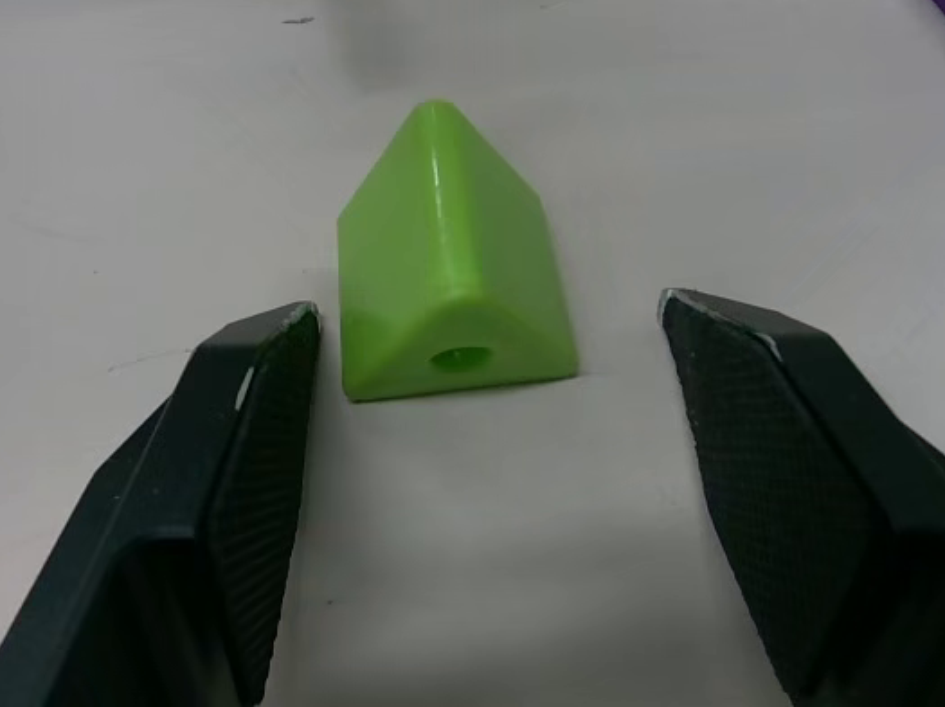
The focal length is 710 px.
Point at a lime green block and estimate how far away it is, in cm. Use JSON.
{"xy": [454, 267], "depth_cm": 8.1}
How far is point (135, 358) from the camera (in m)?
0.104
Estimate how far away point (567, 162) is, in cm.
11.8
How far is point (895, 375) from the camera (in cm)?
9.5
